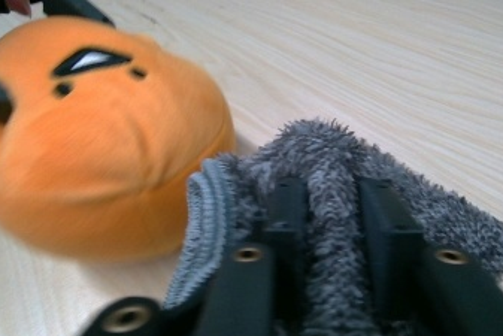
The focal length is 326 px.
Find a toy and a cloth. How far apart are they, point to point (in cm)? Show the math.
Toy: pixel (94, 149), depth ~ 11.9 cm
Cloth: pixel (333, 172), depth ~ 10.3 cm
Offset across the image ~ 8.7 cm
Depth offset = 11.9 - 10.3 = 1.6 cm
Distance = sqrt(offset across the image**2 + depth offset**2) = sqrt(8.7**2 + 1.6**2) = 8.8 cm
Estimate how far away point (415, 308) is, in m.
0.068
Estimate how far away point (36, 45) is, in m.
0.134
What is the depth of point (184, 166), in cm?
13.1
